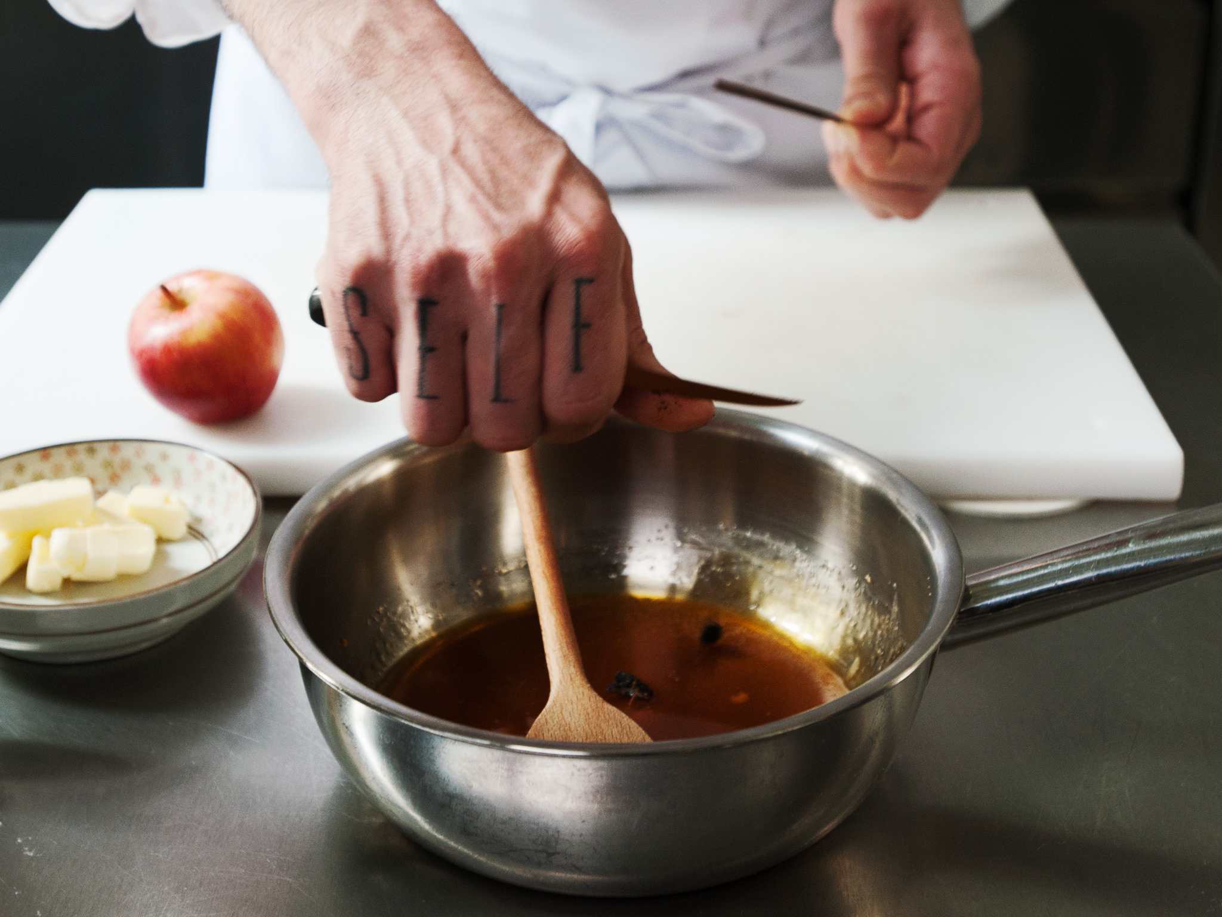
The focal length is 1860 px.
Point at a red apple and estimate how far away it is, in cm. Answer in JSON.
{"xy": [207, 346], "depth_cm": 79.3}
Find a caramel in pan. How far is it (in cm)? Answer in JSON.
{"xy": [620, 665], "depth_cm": 66.4}
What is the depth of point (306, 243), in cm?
100.3
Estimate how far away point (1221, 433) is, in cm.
84.3
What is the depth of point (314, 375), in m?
0.863
